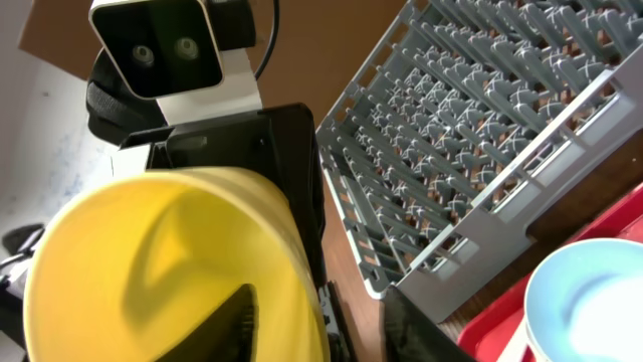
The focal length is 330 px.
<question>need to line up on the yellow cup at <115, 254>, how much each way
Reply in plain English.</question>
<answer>Go 6.5 cm left and 0.6 cm up.</answer>
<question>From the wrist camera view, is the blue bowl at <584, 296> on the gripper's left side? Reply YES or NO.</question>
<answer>NO</answer>
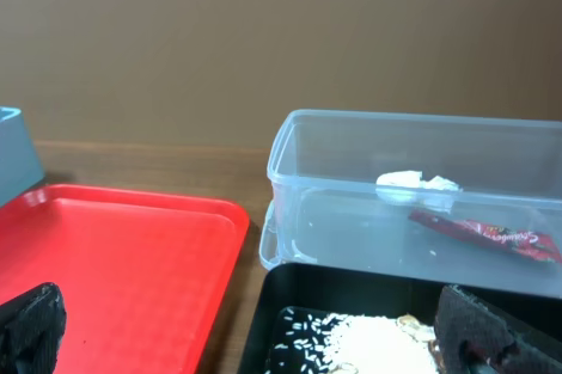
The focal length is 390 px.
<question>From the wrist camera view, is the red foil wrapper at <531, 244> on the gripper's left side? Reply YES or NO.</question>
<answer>NO</answer>
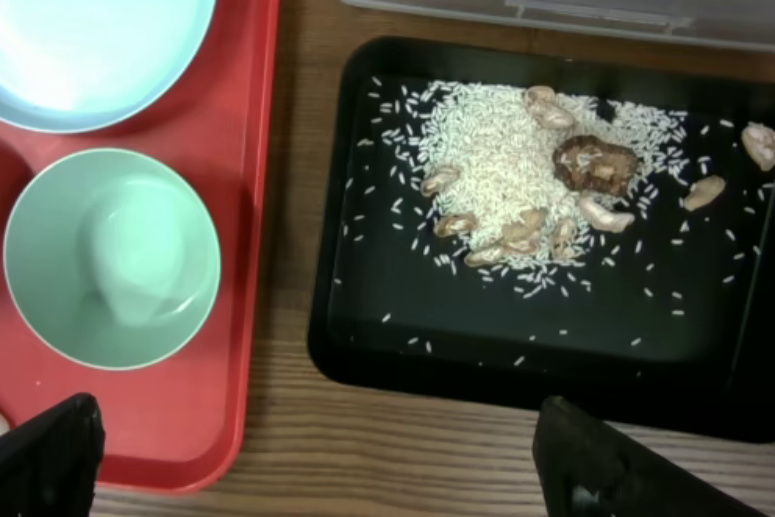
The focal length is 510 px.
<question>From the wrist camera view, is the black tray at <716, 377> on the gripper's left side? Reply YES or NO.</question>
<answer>NO</answer>
